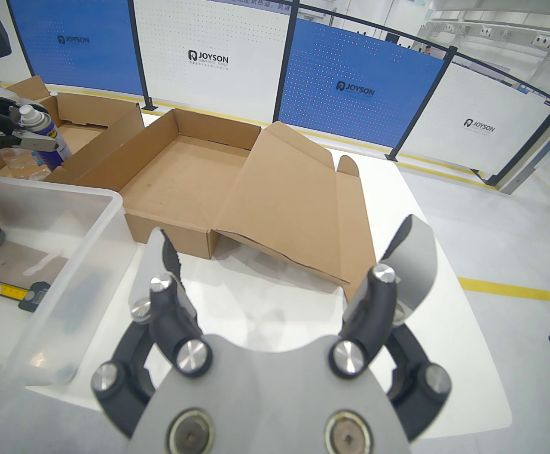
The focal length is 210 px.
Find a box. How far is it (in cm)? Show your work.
Location: (187, 177)
Endpoints: (109, 154), (368, 225)
Size in the image = sqrt((368 - 109)^2 + (225 - 154)^2) = 269 px
Real size ≈ 48.4 cm
Depth = focal length * real size / size in the image = 210 * 48.4 / 269 = 37.8 cm
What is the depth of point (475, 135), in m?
2.164
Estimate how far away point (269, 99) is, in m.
2.228
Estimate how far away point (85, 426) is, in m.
0.165
